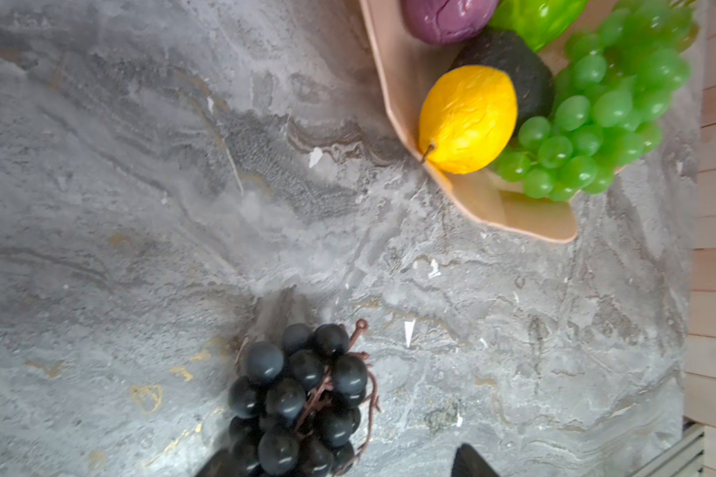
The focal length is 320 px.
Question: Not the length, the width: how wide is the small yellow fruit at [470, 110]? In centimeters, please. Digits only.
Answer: 5.2

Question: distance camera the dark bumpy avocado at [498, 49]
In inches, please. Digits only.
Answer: 7.4

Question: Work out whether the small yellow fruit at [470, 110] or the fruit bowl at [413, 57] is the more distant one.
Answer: fruit bowl

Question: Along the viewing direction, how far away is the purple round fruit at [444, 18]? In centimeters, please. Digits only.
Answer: 18.3

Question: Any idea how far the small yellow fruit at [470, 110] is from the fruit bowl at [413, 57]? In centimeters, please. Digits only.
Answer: 8.1

